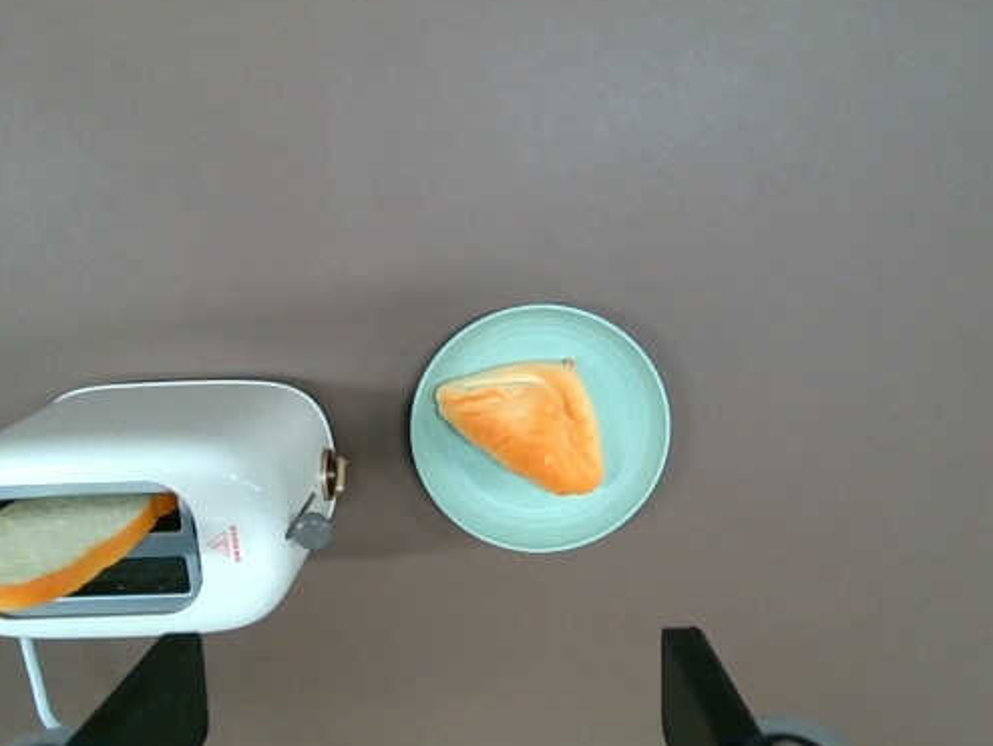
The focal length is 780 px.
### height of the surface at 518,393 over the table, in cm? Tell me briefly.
Its height is 3.7 cm.

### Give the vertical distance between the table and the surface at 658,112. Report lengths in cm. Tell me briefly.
It's 0.0 cm up.

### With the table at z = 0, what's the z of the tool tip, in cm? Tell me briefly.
I'd estimate 46.1 cm.

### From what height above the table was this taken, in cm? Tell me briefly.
It's 60.1 cm up.

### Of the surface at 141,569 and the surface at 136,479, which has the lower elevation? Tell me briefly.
The surface at 141,569 is lower.

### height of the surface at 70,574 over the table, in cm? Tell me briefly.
It's 22.5 cm up.

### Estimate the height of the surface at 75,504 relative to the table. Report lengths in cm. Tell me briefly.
It's 15.2 cm up.

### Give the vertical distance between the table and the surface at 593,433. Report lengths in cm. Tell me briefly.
Its height is 2.1 cm.

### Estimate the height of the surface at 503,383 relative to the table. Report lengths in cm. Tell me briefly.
Its height is 3.2 cm.

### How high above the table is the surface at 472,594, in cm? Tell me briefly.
It's 0.0 cm up.

